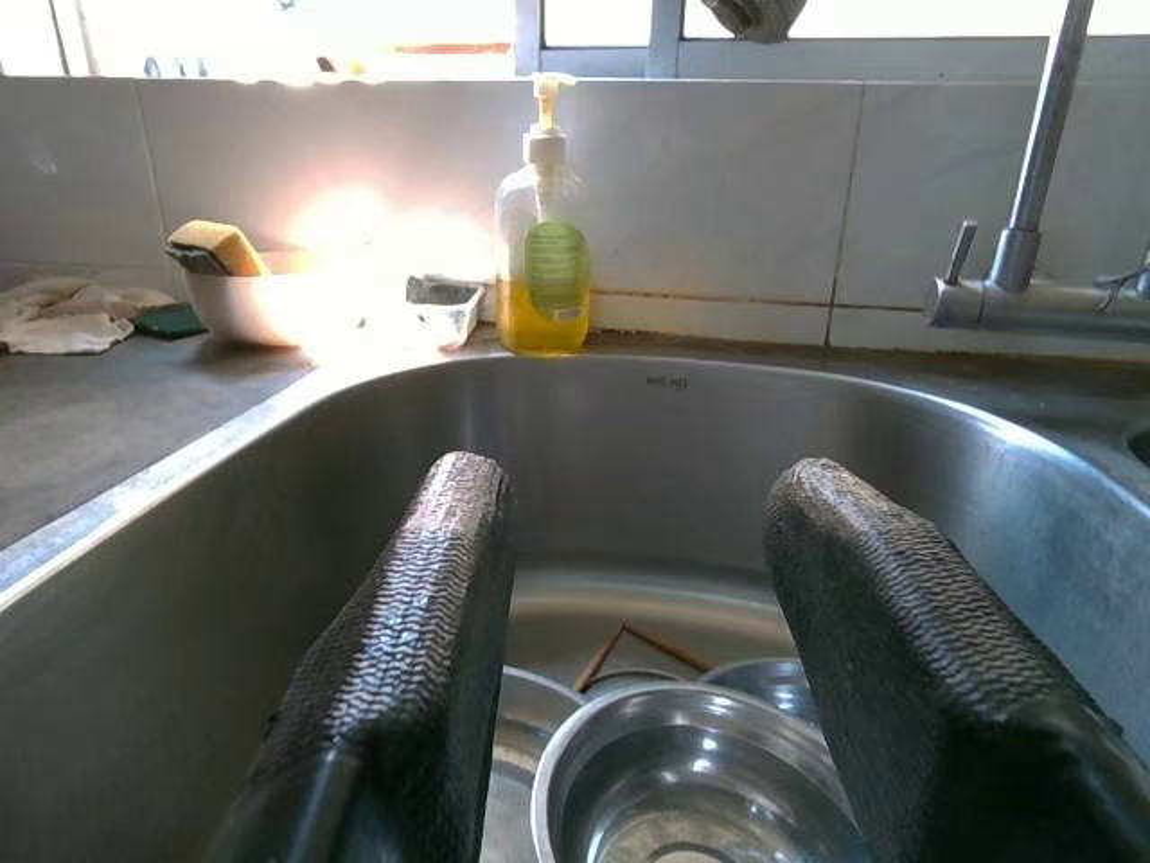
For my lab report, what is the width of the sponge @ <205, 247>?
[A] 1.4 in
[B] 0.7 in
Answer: [A] 1.4 in
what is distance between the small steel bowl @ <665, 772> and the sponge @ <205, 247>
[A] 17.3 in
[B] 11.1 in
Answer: [A] 17.3 in
